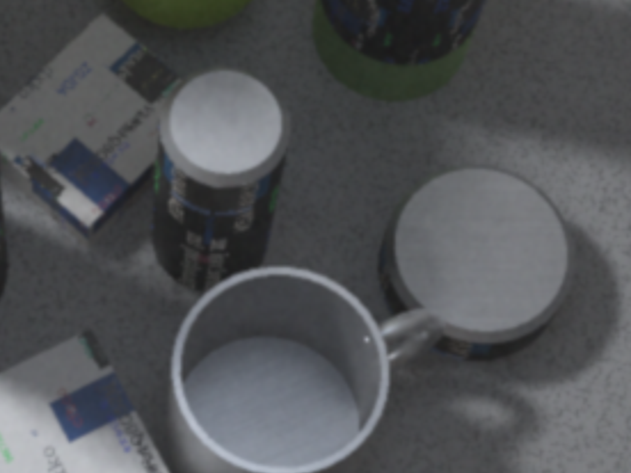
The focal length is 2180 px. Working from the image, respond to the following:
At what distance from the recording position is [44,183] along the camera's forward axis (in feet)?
3.185

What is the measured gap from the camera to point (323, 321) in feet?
3.084

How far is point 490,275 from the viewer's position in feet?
3.170

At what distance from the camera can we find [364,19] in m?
0.965

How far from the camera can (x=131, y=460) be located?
0.936 meters

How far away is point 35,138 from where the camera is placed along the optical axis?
978mm

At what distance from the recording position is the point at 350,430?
96.7 centimetres
